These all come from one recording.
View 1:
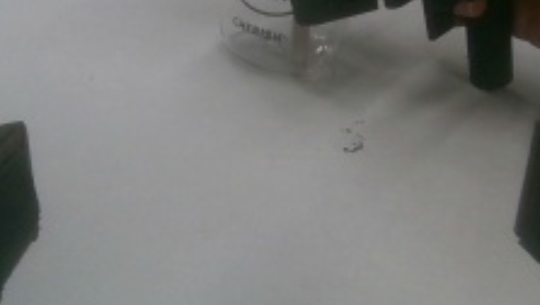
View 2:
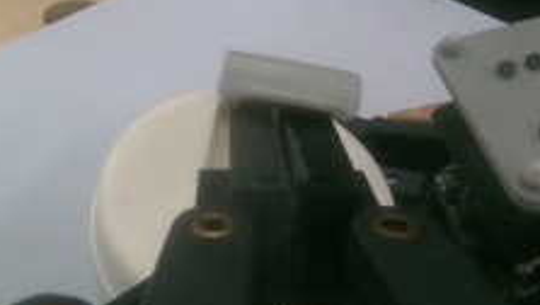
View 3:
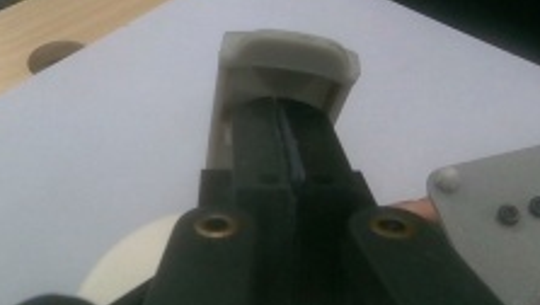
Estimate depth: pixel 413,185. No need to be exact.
About 33 centimetres from the camera.
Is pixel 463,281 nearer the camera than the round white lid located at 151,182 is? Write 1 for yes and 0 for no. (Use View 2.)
1
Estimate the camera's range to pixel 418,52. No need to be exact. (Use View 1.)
Pixel 418,52 sits about 35 centimetres away.
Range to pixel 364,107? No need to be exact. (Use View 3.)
About 37 centimetres.
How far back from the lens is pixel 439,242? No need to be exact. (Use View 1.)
Maybe 20 centimetres.
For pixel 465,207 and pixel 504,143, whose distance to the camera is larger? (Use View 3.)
Pixel 504,143 is the farther one.
